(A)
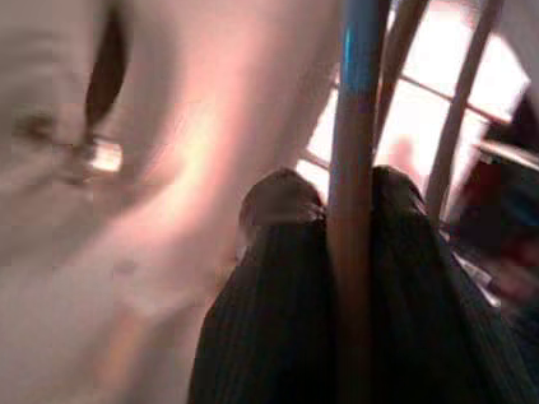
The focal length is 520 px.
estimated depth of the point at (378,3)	6.4cm
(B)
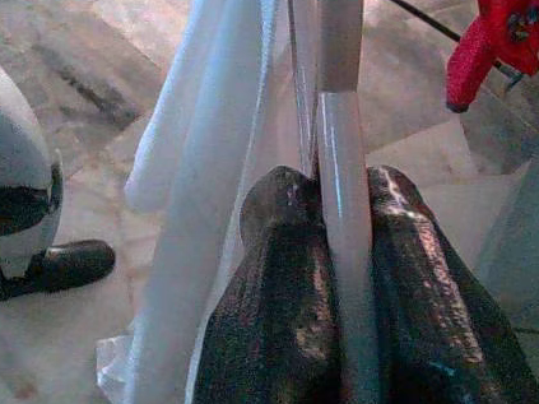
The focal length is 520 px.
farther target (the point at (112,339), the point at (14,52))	the point at (14,52)
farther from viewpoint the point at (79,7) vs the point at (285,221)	the point at (79,7)
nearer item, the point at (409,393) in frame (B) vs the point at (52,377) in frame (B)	the point at (409,393) in frame (B)
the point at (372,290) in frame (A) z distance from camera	6.7cm
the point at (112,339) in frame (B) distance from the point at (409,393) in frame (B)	75.5cm
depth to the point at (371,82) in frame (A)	6.9cm
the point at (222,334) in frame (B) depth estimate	6.2cm
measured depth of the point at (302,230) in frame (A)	7.1cm
